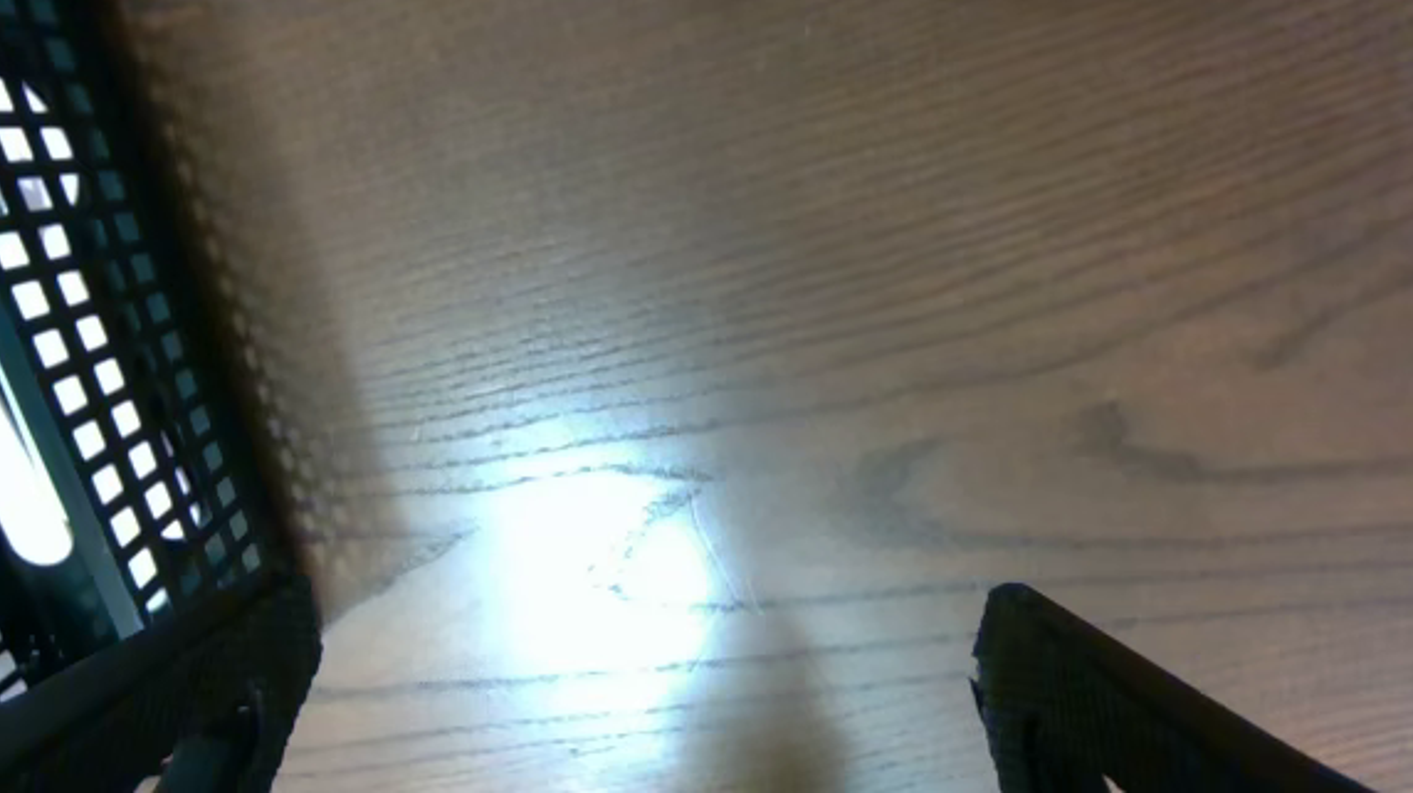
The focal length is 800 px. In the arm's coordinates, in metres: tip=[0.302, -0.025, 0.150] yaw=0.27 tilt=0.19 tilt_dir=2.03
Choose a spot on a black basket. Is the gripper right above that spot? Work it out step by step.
Black basket: pixel (8, 146)
Where the gripper would land: (662, 331)
Gap right in the picture ≈ -0.156 m
Gap up in the picture ≈ 0.058 m
Picture right, in the arm's axes = (cos(yaw), sin(yaw)) = (cos(0.27), sin(0.27)) = (0.964, 0.267)
Picture up, in the arm's axes = (-sin(yaw), cos(yaw)) = (-0.267, 0.964)
Move = gap right × picture right + gap up × picture up = -0.156 × (0.964, 0.267) + 0.058 × (-0.267, 0.964) = (-0.166, 0.014) m
Target = tip + move = (0.302, -0.025) + (-0.166, 0.014) = (0.136, -0.011) m
Length of the move = √((-0.166)² + 0.014²) = 0.167 m
Lined up (within 0.02 m)? 0.167 ≥ 0.02, so no
